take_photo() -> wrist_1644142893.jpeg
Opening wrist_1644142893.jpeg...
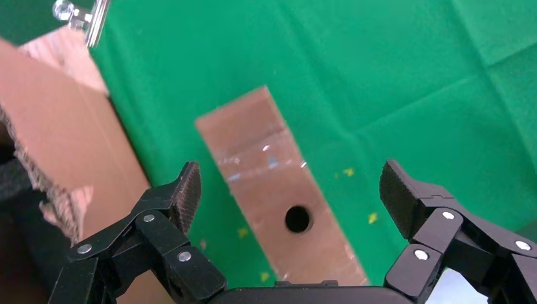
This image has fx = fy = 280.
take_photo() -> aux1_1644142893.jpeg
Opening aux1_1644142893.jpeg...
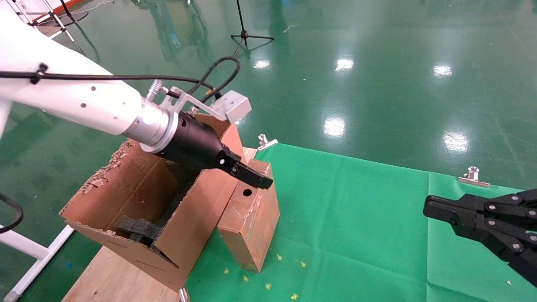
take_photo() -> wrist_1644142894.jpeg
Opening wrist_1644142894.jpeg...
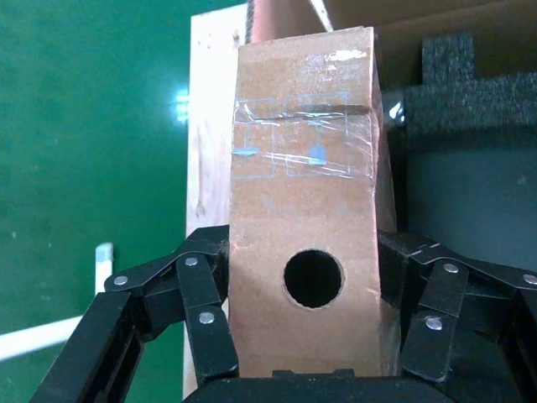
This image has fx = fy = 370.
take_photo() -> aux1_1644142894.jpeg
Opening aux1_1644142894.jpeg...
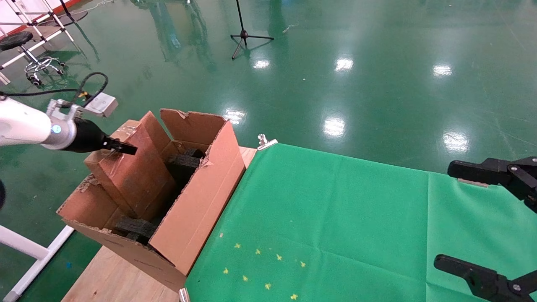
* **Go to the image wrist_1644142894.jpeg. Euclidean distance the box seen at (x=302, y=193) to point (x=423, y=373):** 7.2 cm.
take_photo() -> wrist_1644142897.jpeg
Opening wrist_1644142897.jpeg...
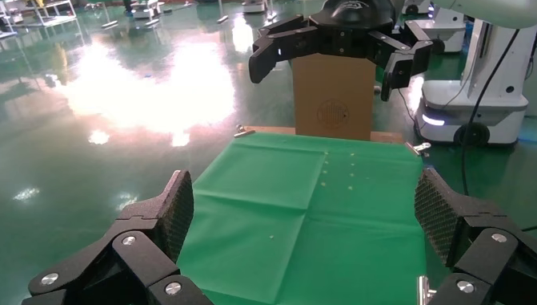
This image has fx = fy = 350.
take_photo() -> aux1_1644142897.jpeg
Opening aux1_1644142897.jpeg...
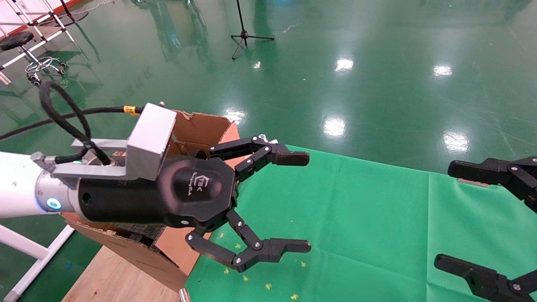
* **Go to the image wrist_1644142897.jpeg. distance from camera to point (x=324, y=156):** 97.6 cm.
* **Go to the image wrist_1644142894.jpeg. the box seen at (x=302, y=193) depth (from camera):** 13.3 cm.
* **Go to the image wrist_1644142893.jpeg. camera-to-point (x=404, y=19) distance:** 44.3 cm.
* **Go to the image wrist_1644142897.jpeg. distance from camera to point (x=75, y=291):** 9.5 cm.
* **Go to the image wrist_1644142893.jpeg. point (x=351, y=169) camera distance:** 44.8 cm.
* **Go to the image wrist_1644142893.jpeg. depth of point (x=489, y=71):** 45.9 cm.
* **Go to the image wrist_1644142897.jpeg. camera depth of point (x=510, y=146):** 175.6 cm.
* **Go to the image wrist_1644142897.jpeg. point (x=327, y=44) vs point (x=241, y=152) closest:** Point (x=327, y=44).
